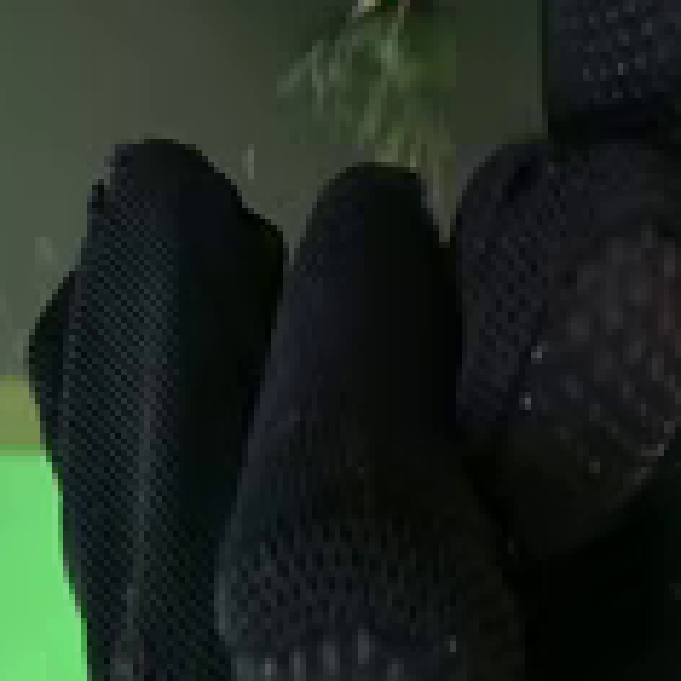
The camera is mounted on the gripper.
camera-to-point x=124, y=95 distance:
0.16 m
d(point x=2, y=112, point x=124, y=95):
0.03 m
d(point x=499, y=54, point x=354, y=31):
0.03 m
